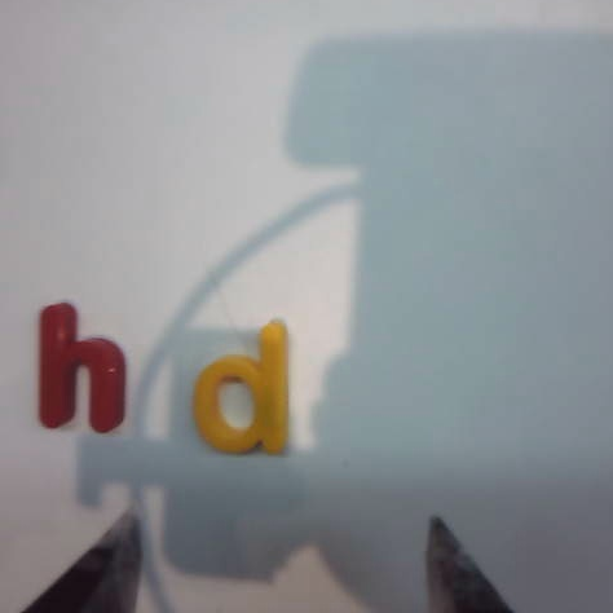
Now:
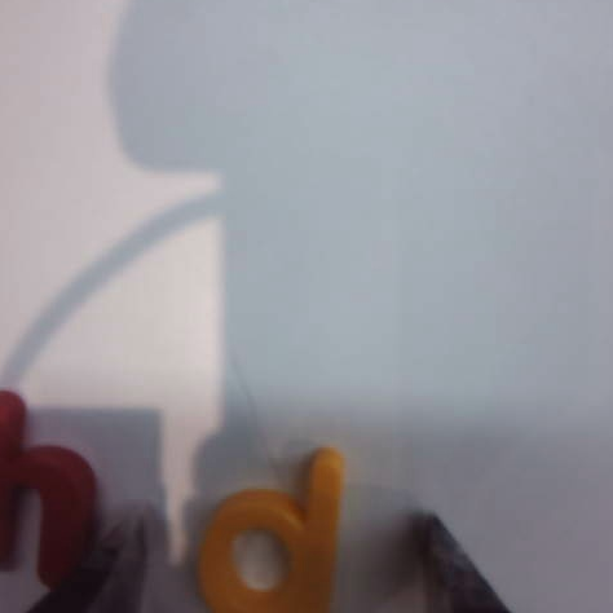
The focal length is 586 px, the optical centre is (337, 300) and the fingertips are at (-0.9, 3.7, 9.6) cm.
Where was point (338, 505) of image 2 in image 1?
[284, 358]
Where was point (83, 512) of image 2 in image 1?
[117, 380]
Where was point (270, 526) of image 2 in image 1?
[236, 372]
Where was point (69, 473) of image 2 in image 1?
[105, 350]
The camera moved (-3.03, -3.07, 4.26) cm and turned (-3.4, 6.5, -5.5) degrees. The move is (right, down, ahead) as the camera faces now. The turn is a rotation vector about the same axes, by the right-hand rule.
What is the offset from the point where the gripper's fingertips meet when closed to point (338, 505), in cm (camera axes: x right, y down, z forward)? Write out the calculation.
In image 1: (284, 358)
Lens distortion: small
Corrected for the turn = (284, 358) rotated by (3.4, -6.5, 5.5) degrees = (213, 315)
Disparity in y = 315 − 505 = -190 px
Pixels from centre = 315 − 300 = 15 px
Depth = (focal length × move down − pixels from centre × move ahead) ÷ disparity = (586 × (-3.07) − 15 × 4.26) ÷ (-190) = (-1799.02 − 63.9) ÷ (-190) = -1862.92 ÷ (-190) = 9.8 cm
Right of the camera = (x − centre x) × depth ÷ focal length = (338 − 337) × 9.8 ÷ 586 = 0.0 cm
Down from the camera = (y − centre y) × depth ÷ focal length = (505 − 300) × 9.8 ÷ 586 = 3.4 cm
Offset = (right, down, depth) − fingertips = (0.0, 3.4, 9.8) − (-0.9, 3.7, 9.6) = (0.9, -0.3, 0.2) cm
Would closing now pinch that exact spot? yes
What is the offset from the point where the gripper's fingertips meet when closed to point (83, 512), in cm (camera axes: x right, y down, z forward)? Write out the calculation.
In image 1: (117, 380)
Lens distortion: small
Corrected for the turn = (117, 380) rotated by (3.4, -6.5, 5.5) degrees = (34, 322)
Disparity in y = 322 − 512 = -190 px
Pixels from centre = 322 − 300 = 22 px
Depth = (focal length × move down − pixels from centre × move ahead) ÷ disparity = (586 × (-3.07) − 22 × 4.26) ÷ (-190) = (-1799.02 − 93.72) ÷ (-190) = -1892.74 ÷ (-190) = 10.0 cm
Right of the camera = (x − centre x) × depth ÷ focal length = (83 − 337) × 10.0 ÷ 586 = -4.3 cm
Down from the camera = (y − centre y) × depth ÷ focal length = (512 − 300) × 10.0 ÷ 586 = 3.6 cm
Offset = (right, down, depth) − fingertips = (-4.3, 3.6, 10.0) − (-0.9, 3.7, 9.6) = (-3.4, -0.1, 0.4) cm
Would closing now pinch that exact spot? maybe
